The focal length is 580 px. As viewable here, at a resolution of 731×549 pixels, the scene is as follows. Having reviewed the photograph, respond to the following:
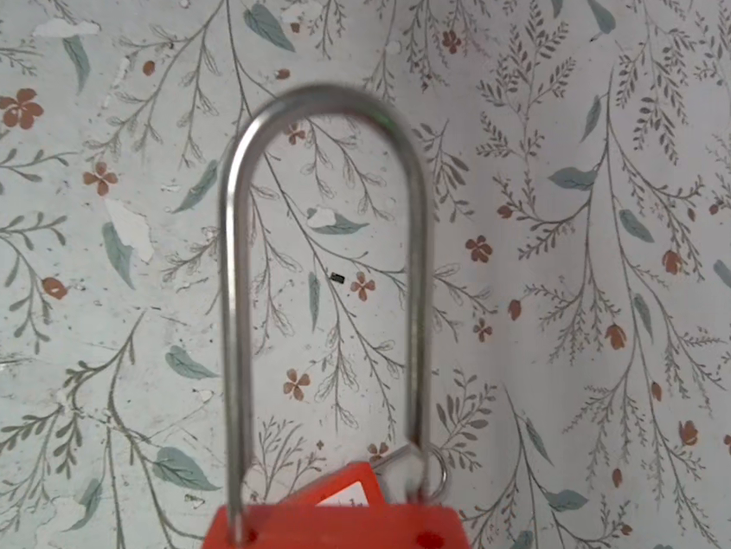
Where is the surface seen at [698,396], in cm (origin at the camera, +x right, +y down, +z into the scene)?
(21.5, 7.5, 38.7)

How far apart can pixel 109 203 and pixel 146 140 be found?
0.037 metres

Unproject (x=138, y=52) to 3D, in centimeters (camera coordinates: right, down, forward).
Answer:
(-11.7, -10.6, 30.1)

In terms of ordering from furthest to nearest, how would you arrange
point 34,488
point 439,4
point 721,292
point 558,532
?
point 721,292 → point 439,4 → point 558,532 → point 34,488

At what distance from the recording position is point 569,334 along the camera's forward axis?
360 mm

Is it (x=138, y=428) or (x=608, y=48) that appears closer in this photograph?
(x=138, y=428)

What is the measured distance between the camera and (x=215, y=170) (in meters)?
0.301

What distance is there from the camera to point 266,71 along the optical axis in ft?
1.068

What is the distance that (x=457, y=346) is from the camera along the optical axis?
0.329 m

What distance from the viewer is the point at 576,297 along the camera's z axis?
36.9 centimetres

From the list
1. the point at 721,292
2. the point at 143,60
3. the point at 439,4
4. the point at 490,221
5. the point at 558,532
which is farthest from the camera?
the point at 721,292

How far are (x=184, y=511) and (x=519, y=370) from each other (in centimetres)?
19.7

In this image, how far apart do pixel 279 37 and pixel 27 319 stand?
194 mm

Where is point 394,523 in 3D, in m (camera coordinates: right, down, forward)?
(0.004, 0.034, 0.084)

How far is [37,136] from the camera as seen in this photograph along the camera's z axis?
271 millimetres

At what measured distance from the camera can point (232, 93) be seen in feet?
1.034

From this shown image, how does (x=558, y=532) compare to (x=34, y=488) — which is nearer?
(x=34, y=488)

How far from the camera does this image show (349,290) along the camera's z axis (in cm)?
31.2

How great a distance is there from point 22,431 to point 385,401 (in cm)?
17.0

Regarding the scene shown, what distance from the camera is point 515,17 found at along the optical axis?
407mm

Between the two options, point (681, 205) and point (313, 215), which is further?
point (681, 205)

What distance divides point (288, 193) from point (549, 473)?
0.678 ft

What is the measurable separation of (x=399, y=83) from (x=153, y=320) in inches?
7.70
